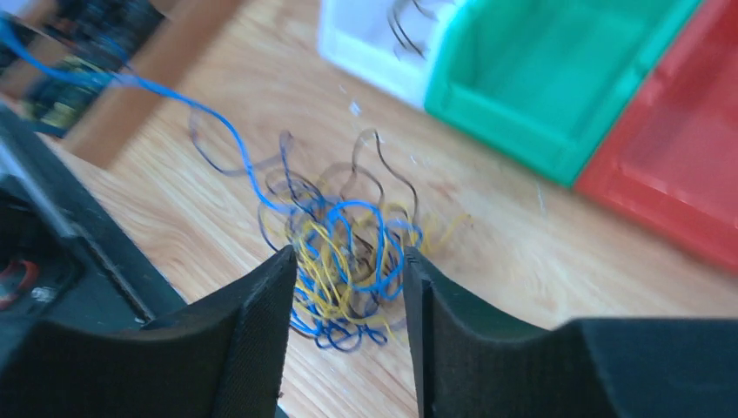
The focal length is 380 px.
From the look of it, the red bin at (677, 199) is twenty-one centimetres from the camera.
The lateral move that lines the hand up with the red bin is eighteen centimetres right.
